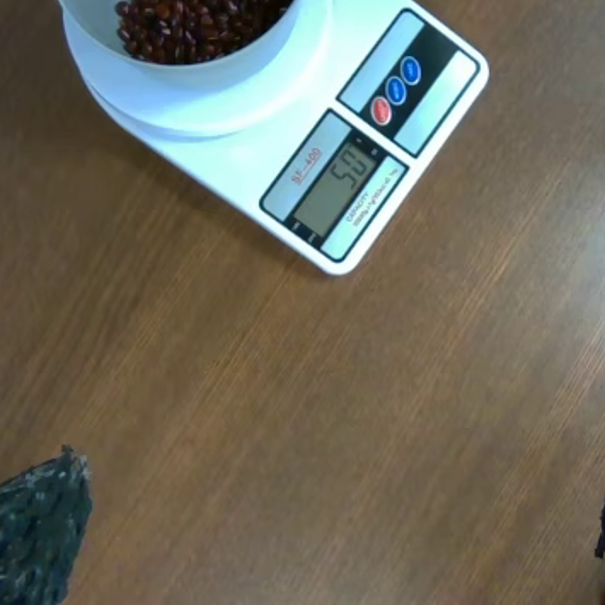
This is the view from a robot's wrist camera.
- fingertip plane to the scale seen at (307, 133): 9.5 inches
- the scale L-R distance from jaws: 1.0 inches to the left
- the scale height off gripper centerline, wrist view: 0.8 inches up
